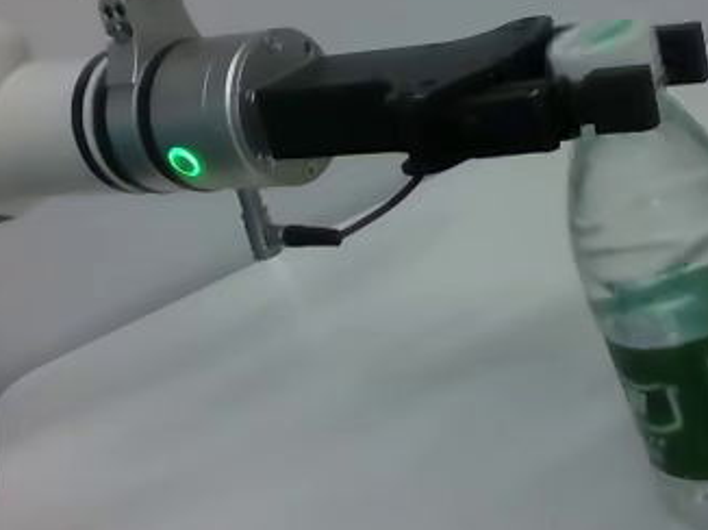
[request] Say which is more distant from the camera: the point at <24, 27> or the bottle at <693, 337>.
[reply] The point at <24, 27>
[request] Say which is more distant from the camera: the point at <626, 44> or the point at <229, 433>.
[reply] The point at <229, 433>
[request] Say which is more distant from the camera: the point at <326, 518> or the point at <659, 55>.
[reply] The point at <326, 518>
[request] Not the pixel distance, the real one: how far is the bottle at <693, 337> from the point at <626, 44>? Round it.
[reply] 0.09 meters
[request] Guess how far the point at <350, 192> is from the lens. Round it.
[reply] 0.89 meters
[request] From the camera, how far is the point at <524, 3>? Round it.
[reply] 0.87 meters
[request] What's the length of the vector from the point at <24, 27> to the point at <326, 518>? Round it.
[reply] 0.39 meters
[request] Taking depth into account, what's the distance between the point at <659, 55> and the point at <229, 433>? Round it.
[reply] 0.35 meters
